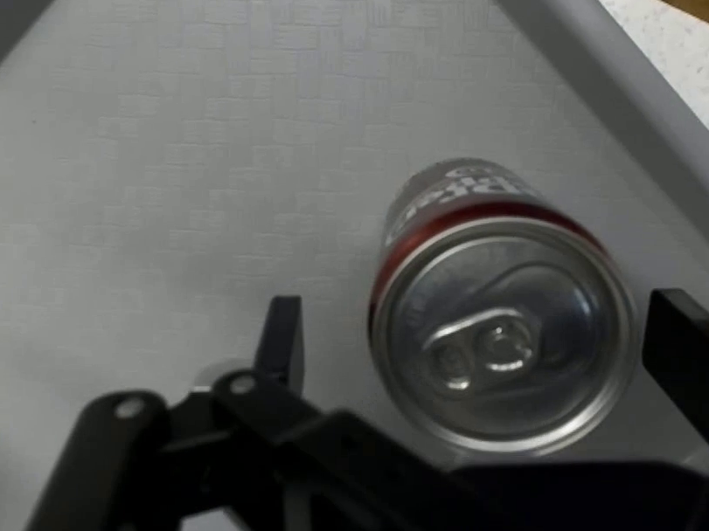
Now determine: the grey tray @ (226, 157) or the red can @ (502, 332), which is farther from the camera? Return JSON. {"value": "grey tray"}
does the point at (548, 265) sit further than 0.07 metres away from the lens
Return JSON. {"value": true}
